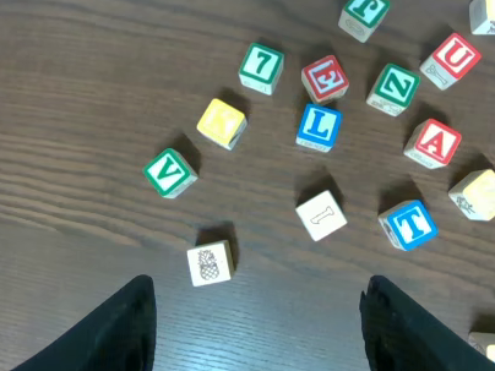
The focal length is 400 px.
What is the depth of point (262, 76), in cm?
33.1
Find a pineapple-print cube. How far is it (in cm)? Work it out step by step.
Position in the image: (210, 257)
Edge pixels: (189, 268), (232, 259)
Apparent span = √((232 - 189)² + (268 - 259)²) = 44 px
True span ≈ 3.5 cm
Distance from the camera = focal length · true span / apparent span = 400 · 3.5 / 44 = 31.8 cm
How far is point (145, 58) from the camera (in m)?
0.372
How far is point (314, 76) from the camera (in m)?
0.327
